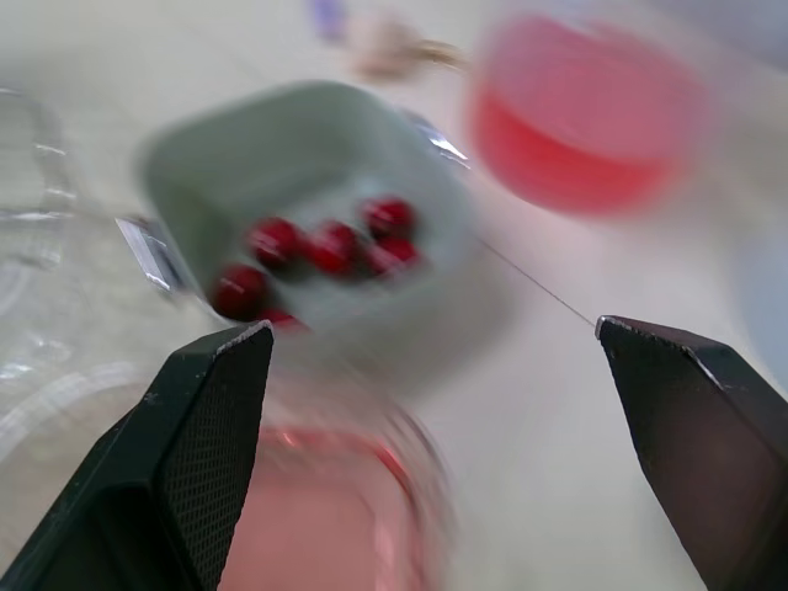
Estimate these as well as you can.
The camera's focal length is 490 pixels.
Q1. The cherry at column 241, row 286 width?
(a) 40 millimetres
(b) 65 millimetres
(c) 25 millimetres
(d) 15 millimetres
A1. (c)

